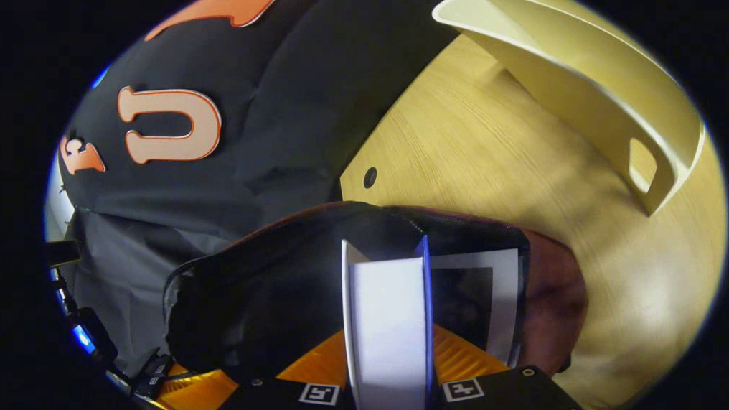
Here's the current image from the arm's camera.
* **the spot at pixel x=512, y=286 distance from the spot at pixel x=552, y=278 (mm):** 43
* **Euclidean distance the spot at pixel x=234, y=121 to the spot at pixel x=526, y=273 (mm):** 593
* **the spot at pixel x=189, y=187 camera depth (mm):** 571
